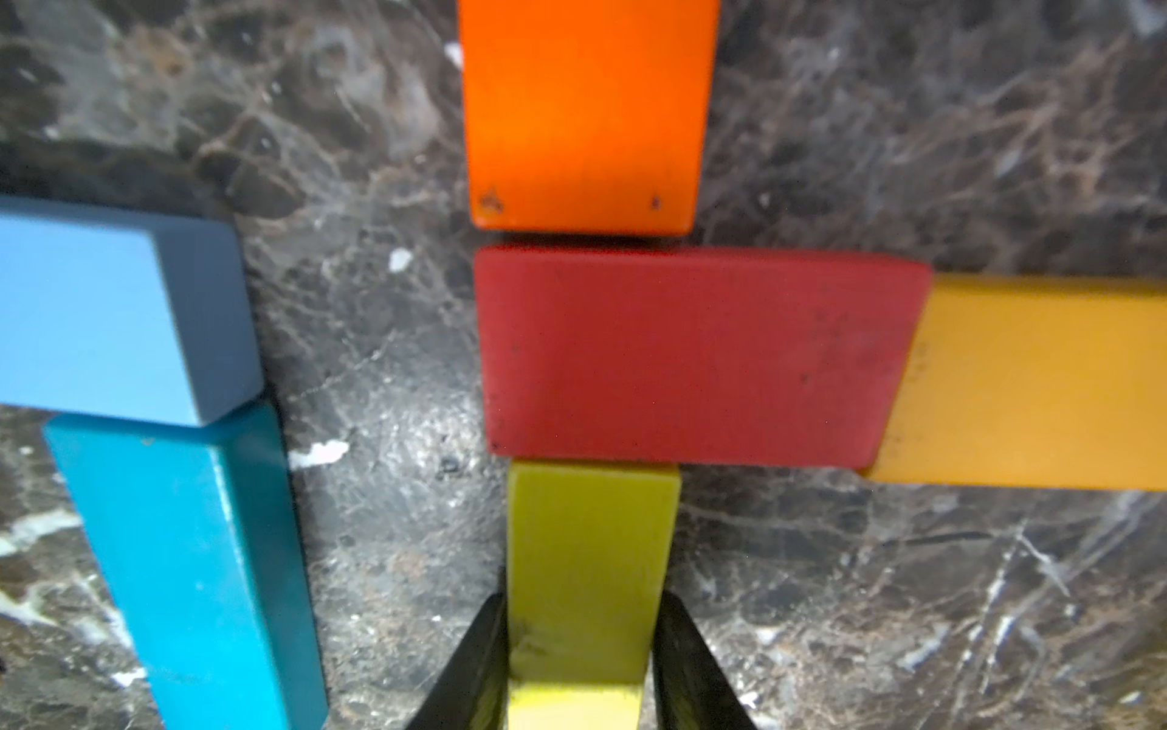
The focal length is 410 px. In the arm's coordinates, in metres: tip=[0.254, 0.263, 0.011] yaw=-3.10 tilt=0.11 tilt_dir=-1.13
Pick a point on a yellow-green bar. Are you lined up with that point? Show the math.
Yellow-green bar: at (590, 544)
Where the gripper would land: (580, 606)
Error right in the picture ≈ 0.002 m
Error up in the picture ≈ 0.029 m
Picture right, in the arm's axes = (cos(yaw), sin(yaw)) = (cos(-3.10), sin(-3.10)) = (-0.999, -0.042)
Picture up, in the arm's axes = (-sin(yaw), cos(yaw)) = (0.042, -0.999)
Move = error right × picture right + error up × picture up = 0.002 × (-0.999, -0.042) + 0.029 × (0.042, -0.999) = (-0.001, -0.029) m
Goal = tip + move = (0.254, 0.263) + (-0.001, -0.029) = (0.253, 0.234) m
Length of the move = √((-0.001)² + (-0.029)²) = 0.029 m
Lined up (within 0.02 m)? 0.029 ≥ 0.02, so no
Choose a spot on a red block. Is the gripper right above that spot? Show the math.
Red block: at (695, 356)
Where the gripper would land: (580, 606)
Error right in the picture ≈ 0.017 m
Error up in the picture ≈ 0.061 m
Picture right, in the arm's axes = (cos(yaw), sin(yaw)) = (cos(-3.10), sin(-3.10)) = (-0.999, -0.042)
Picture up, in the arm's axes = (-sin(yaw), cos(yaw)) = (0.042, -0.999)
Move = error right × picture right + error up × picture up = 0.017 × (-0.999, -0.042) + 0.061 × (0.042, -0.999) = (-0.014, -0.062) m
Goal = tip + move = (0.254, 0.263) + (-0.014, -0.062) = (0.240, 0.201) m
Length of the move = √((-0.014)² + (-0.062)²) = 0.064 m
Lined up (within 0.02 m)? 0.064 ≥ 0.02, so no
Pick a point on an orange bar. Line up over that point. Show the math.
Orange bar: at (583, 114)
Where the gripper would land: (580, 606)
Error right in the picture ≈ 0.001 m
Error up in the picture ≈ 0.090 m
Picture right, in the arm's axes = (cos(yaw), sin(yaw)) = (cos(-3.10), sin(-3.10)) = (-0.999, -0.042)
Picture up, in the arm's axes = (-sin(yaw), cos(yaw)) = (0.042, -0.999)
Move = error right × picture right + error up × picture up = 0.001 × (-0.999, -0.042) + 0.090 × (0.042, -0.999) = (0.003, -0.090) m
Goal = tip + move = (0.254, 0.263) + (0.003, -0.090) = (0.257, 0.173) m
Length of the move = √(0.003² + (-0.090)²) = 0.090 m
Already lined up (within 0.02 m)? 0.090 ≥ 0.02, so no
